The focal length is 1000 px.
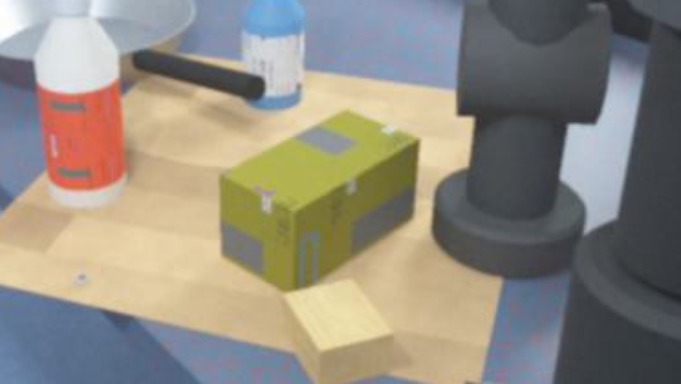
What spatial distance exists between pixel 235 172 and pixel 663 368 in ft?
1.442

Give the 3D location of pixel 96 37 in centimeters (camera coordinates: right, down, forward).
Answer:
(-17.6, -11.2, 70.5)

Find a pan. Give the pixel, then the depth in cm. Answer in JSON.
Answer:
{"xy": [119, 15], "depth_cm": 108.0}

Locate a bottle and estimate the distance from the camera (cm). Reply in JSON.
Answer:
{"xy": [273, 41], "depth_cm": 87.4}

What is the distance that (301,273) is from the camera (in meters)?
0.671

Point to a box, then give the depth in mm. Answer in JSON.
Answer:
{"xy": [317, 200], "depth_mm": 655}

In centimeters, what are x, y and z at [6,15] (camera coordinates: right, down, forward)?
(-35.7, -18.9, 103.3)

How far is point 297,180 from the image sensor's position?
0.672m

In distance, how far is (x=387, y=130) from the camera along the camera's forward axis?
73.8 cm

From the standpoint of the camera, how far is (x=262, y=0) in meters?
0.868

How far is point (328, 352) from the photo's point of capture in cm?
58.9

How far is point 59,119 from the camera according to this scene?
0.717 meters

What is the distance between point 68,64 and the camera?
0.696 m

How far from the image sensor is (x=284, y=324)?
63.7cm

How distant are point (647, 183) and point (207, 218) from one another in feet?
1.705
